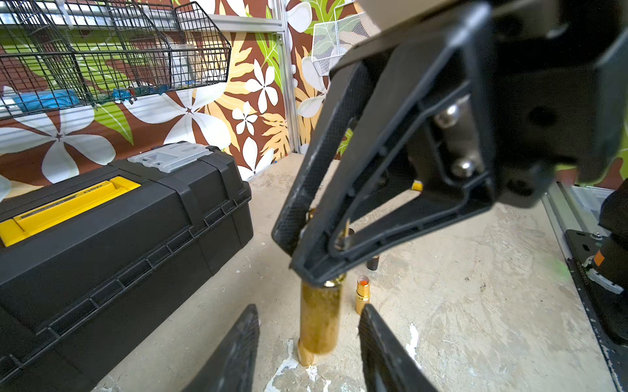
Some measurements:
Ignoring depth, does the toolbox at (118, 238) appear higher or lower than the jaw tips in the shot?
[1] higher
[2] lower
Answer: 1
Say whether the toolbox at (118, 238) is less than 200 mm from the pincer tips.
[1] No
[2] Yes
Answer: 1
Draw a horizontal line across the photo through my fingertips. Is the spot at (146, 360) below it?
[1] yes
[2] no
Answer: 1
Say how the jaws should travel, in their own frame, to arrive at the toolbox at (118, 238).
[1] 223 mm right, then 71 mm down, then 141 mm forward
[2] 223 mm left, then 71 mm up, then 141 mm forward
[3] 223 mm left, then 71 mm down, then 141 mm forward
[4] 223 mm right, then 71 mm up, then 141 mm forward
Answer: 3
